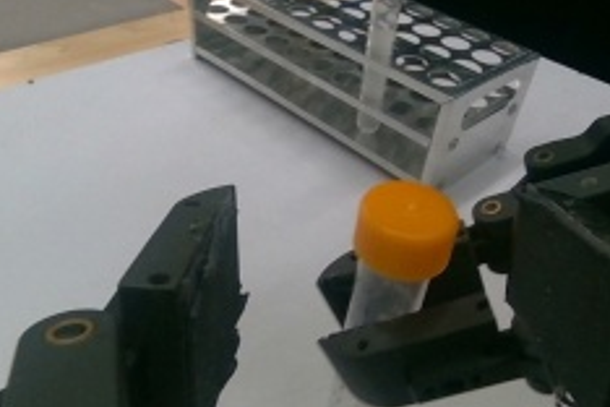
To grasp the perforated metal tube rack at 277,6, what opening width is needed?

Around 0.092 m

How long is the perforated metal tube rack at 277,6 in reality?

Around 0.257 m

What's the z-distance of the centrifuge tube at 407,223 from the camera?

Around 0.115 m

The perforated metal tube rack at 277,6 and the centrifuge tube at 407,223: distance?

Around 0.309 m

